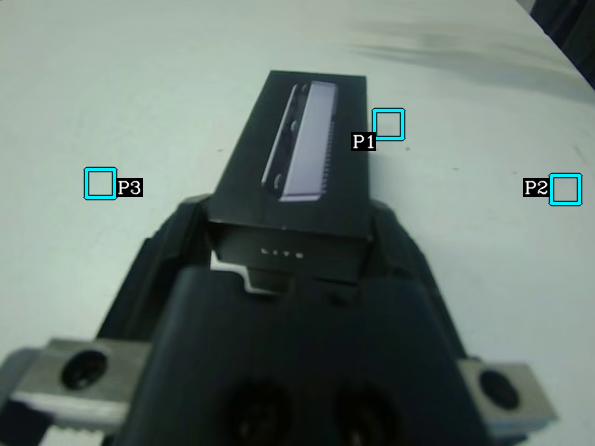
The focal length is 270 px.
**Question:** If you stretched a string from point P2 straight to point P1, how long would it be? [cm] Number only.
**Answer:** 11.8

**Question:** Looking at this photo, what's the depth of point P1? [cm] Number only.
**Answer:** 20.0

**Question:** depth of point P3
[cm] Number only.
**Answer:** 16.4

